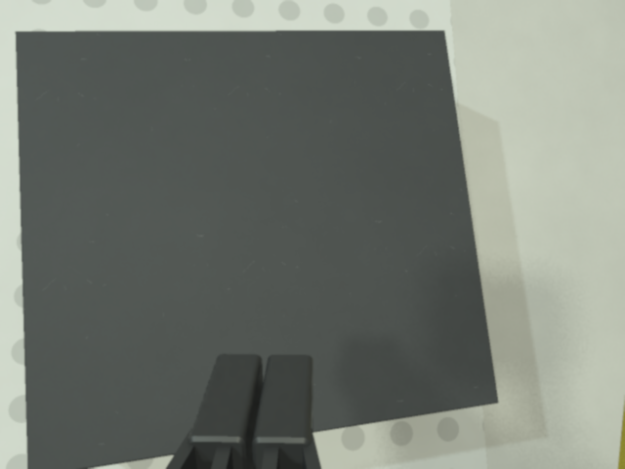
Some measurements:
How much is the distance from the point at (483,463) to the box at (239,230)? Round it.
0.16 metres
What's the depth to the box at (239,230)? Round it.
0.16 metres
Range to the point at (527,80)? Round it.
0.24 metres
